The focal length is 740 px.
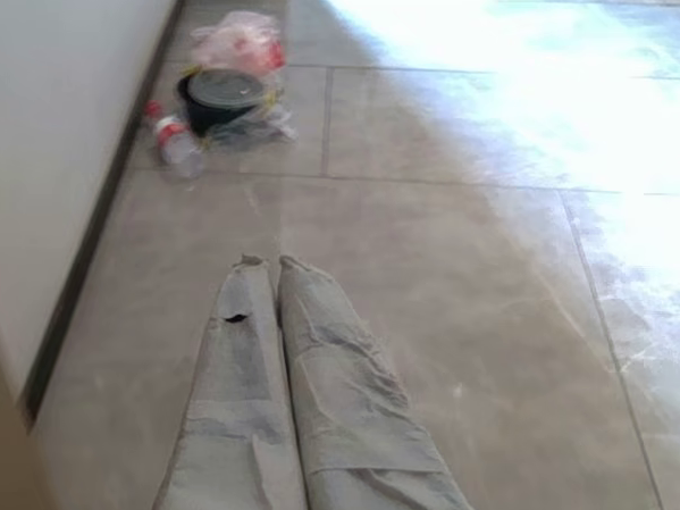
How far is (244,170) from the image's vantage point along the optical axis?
135.2 cm

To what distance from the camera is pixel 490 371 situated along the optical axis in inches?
40.88

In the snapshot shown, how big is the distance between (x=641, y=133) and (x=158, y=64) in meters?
0.978

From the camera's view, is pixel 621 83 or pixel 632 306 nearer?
pixel 632 306

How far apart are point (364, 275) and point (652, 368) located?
407mm

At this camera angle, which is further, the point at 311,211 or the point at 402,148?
the point at 402,148

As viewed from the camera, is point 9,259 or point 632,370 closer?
point 9,259

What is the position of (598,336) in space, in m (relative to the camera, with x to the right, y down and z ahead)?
(0.354, 0.118, 1.107)

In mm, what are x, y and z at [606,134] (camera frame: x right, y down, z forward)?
(486, -220, 1519)

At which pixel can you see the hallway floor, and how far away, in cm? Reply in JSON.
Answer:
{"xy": [504, 354], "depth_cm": 106.3}

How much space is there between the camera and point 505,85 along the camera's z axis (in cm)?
164.7

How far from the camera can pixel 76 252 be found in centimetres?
108.3

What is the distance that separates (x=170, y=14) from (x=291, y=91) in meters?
0.385

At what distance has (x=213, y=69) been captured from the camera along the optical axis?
57.41 inches

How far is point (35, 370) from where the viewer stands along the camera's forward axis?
0.912 m

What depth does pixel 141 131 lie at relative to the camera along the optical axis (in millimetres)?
1430

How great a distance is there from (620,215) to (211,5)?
1104mm

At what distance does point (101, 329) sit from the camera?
1027 mm
